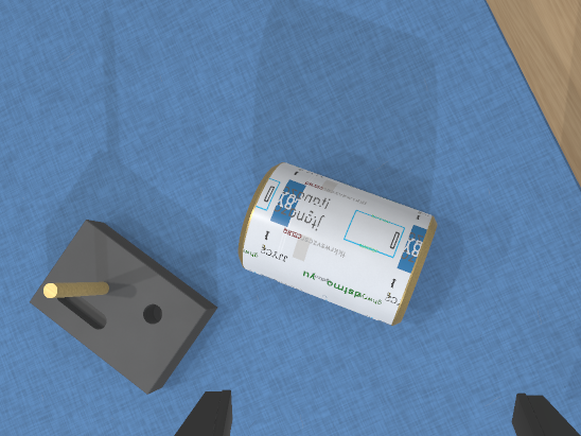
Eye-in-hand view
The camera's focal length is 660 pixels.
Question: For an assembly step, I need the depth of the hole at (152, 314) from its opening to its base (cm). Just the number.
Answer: 2

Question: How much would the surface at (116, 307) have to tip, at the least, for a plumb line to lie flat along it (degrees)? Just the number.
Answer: 90

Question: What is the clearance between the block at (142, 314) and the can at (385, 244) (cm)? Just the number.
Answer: 4

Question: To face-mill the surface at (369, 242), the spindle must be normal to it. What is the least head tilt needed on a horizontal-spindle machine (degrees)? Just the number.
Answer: 80

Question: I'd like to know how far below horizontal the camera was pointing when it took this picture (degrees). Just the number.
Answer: 79

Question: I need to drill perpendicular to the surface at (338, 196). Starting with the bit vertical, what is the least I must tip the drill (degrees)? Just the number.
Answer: 46

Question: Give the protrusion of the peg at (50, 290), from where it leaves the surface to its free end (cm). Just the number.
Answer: 7

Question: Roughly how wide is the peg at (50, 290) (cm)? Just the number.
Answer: 1

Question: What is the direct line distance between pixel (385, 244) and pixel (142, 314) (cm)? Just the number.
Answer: 18

